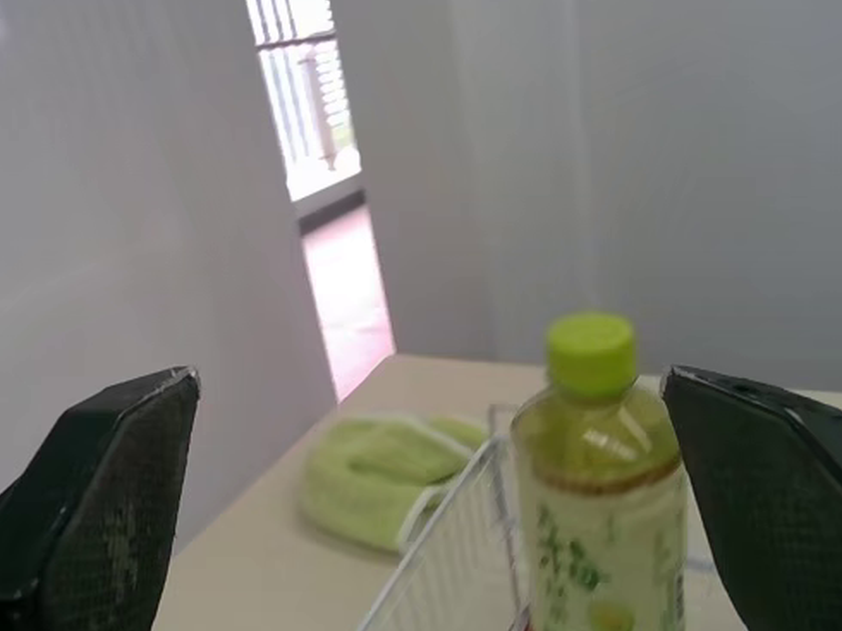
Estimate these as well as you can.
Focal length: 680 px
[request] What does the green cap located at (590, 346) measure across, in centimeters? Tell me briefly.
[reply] Somewhere near 2.6 cm.
